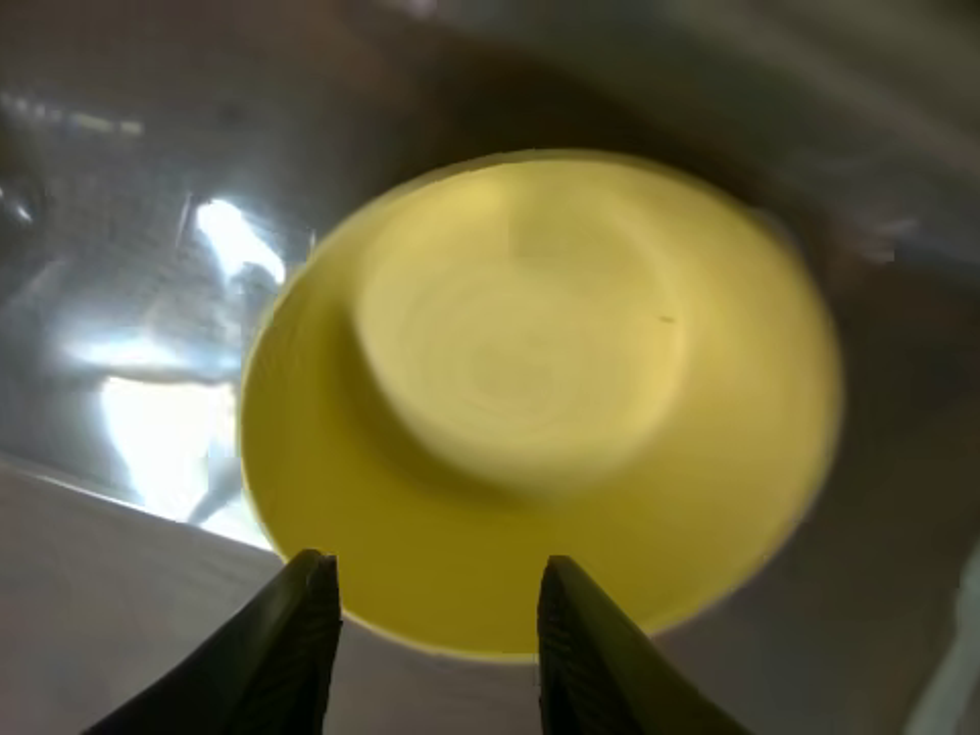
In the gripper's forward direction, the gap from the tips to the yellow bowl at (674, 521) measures 3 inches.
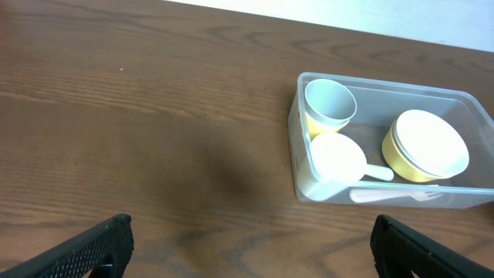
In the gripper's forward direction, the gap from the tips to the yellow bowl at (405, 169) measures 10 inches.
